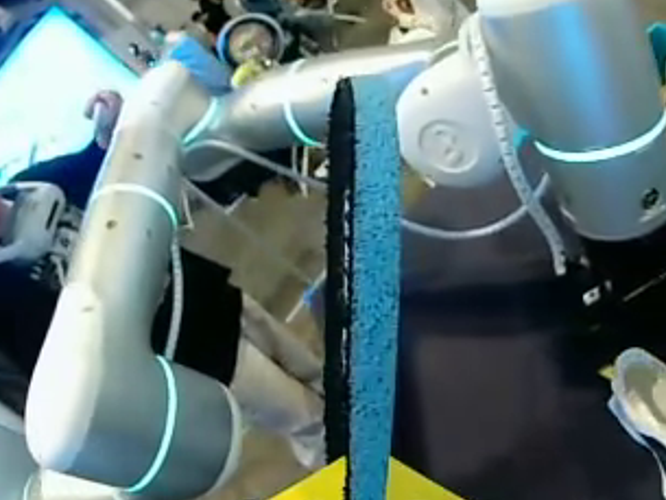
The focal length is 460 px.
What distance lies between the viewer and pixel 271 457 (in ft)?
6.282

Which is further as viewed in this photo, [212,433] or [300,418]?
[300,418]

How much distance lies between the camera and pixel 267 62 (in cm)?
294.2

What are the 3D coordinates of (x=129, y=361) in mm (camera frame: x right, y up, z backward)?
(-161, -84, -328)

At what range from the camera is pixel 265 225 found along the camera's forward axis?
10.562 ft

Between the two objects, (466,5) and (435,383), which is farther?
(466,5)

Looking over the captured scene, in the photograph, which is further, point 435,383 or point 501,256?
point 501,256

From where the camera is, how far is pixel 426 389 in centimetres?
72.9

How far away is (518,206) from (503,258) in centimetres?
11.7

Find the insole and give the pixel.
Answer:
[363, 256]

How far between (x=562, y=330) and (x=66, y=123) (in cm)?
174.9

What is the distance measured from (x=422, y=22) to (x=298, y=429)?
5.730 ft

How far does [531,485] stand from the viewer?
52.0 centimetres

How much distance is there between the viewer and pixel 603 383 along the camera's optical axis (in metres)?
0.536

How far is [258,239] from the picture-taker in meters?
3.037

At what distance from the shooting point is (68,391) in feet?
0.942

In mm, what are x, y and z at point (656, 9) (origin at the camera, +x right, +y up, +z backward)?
(1817, 1463, -1911)

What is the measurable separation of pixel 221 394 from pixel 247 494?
1819 mm
